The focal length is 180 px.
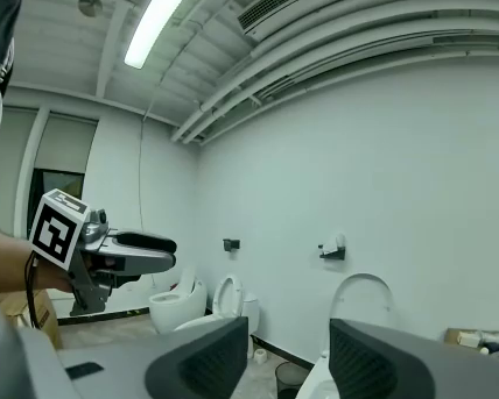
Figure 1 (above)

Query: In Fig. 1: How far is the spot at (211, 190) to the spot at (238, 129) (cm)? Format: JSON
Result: {"result_cm": 90}
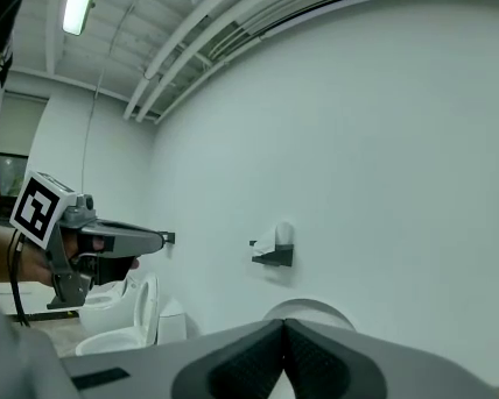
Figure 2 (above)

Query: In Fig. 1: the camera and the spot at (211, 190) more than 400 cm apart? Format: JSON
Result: {"result": false}
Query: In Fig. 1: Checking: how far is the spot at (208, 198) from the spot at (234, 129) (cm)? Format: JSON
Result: {"result_cm": 103}
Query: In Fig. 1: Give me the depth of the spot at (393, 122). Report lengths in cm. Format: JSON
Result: {"result_cm": 97}
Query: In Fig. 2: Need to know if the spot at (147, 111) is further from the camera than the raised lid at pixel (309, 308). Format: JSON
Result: {"result": true}
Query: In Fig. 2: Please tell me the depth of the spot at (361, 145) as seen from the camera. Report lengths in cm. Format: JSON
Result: {"result_cm": 59}
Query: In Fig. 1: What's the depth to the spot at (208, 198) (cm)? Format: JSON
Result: {"result_cm": 260}
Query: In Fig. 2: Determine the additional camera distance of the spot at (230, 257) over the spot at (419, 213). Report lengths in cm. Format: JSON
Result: {"result_cm": 56}
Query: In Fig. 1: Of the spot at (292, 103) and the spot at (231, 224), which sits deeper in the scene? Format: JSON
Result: {"result": "spot at (231, 224)"}
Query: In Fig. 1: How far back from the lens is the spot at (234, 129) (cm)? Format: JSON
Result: {"result_cm": 241}
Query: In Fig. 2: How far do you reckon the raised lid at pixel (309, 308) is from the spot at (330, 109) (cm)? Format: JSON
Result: {"result_cm": 80}
